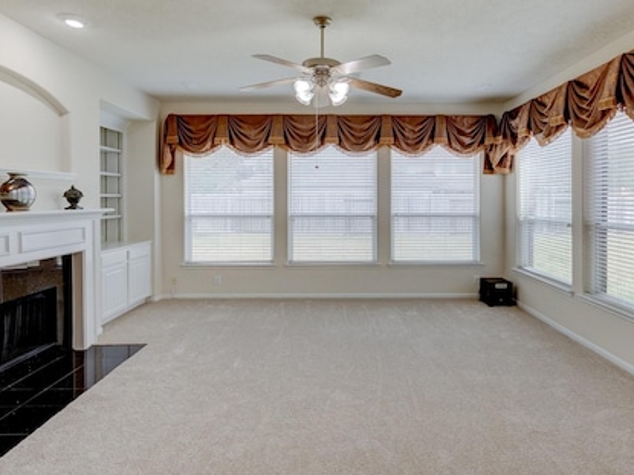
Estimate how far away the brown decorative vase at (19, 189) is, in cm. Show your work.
Endpoints: (16, 173), (16, 211)
Real size ≈ 27.2 cm
Apparent size = 211 − 173 = 38 px
Focal length ≈ 430 px
Depth = focal length × real size ÷ apparent size = 430 × 27.2 ÷ 38 = 307.8 cm
